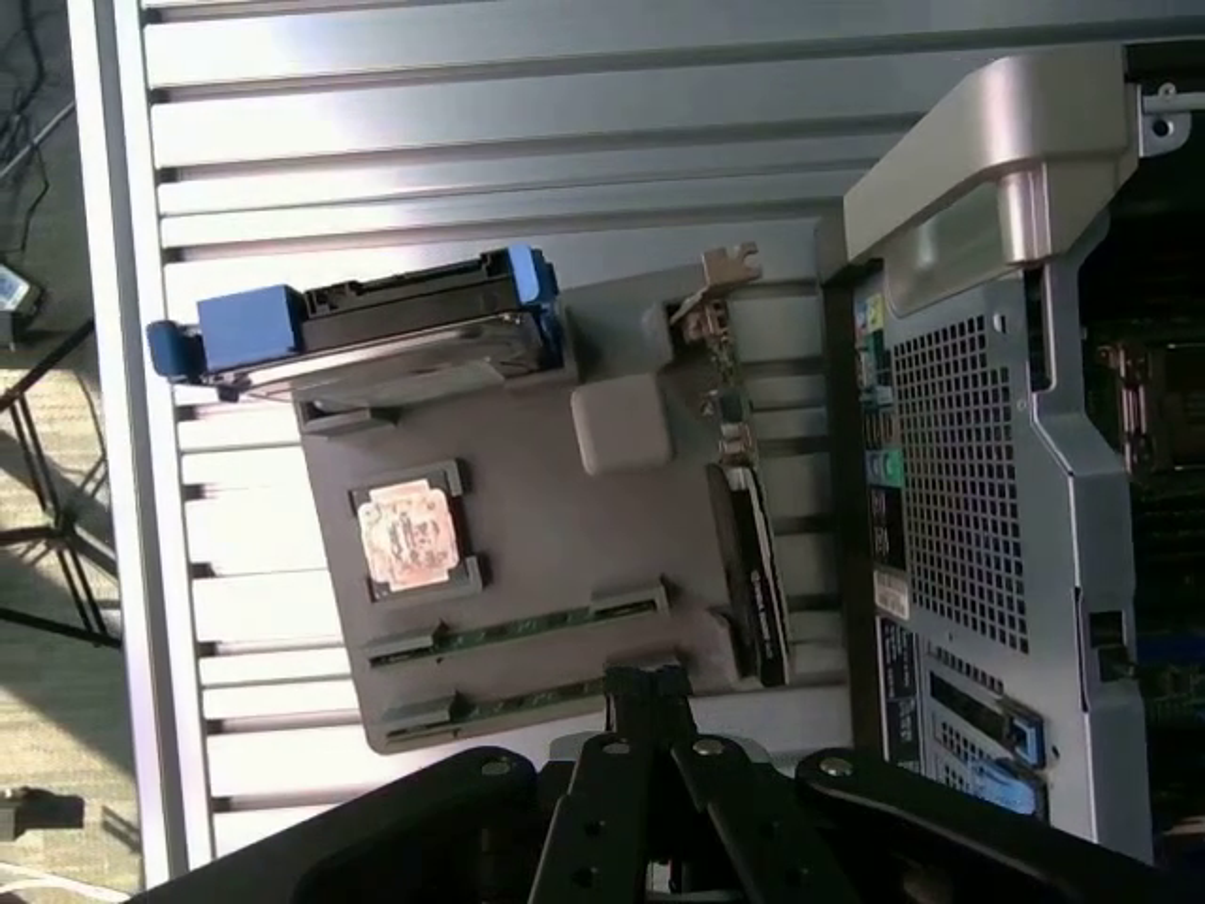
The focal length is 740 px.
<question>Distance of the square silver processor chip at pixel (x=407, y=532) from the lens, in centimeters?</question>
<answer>34.9 centimeters.</answer>
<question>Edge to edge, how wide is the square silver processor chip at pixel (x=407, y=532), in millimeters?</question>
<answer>roughly 45 millimeters</answer>
